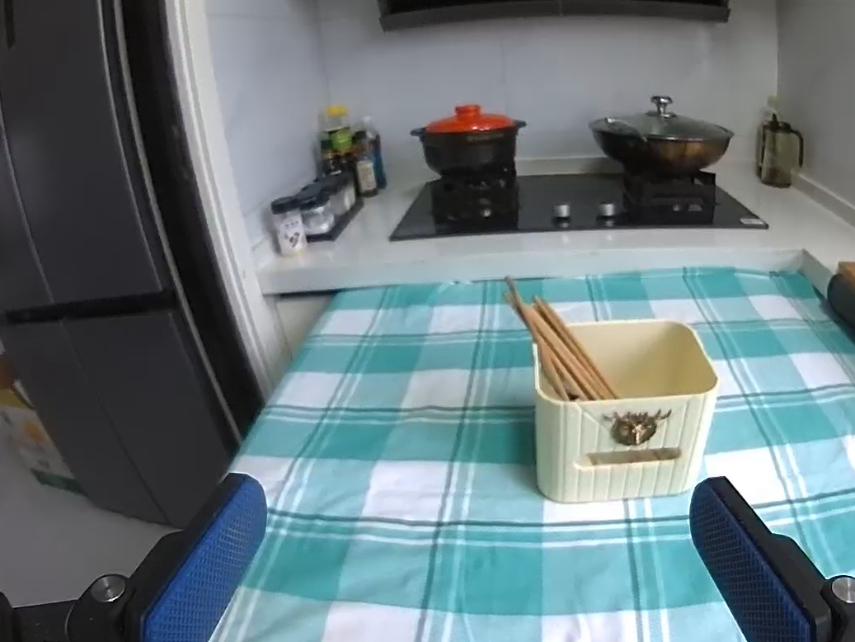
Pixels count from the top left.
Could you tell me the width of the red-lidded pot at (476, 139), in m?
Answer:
I'd estimate 0.198m.
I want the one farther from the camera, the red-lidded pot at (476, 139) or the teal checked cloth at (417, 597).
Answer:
It's the red-lidded pot.
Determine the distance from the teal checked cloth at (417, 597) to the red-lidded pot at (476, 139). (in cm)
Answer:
I get 84.3cm.
